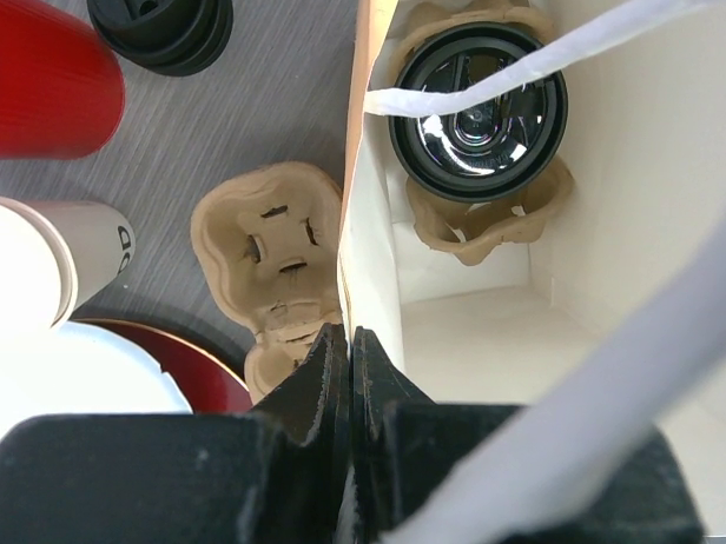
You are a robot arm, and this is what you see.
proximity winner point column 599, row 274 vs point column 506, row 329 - point column 599, row 274
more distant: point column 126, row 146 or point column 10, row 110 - point column 126, row 146
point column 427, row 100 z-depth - 23 centimetres
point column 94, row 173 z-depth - 36 centimetres
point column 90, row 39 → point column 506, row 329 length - 34 centimetres
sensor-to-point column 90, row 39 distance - 31 centimetres
